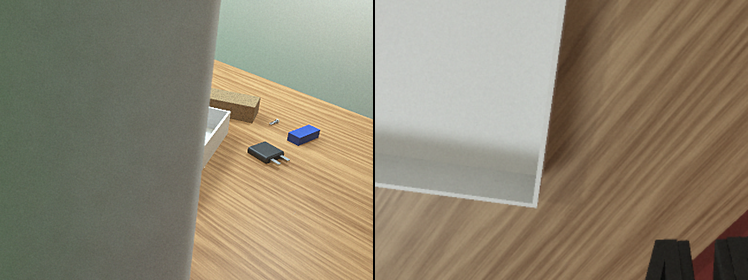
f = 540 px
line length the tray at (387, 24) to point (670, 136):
9.5 inches
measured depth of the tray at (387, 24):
17.1 inches
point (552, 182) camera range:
19.9 inches
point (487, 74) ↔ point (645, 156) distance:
6.0 inches
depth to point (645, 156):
18.9 inches
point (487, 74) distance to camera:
17.7 inches
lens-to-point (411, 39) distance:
17.3 inches
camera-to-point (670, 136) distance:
18.4 inches
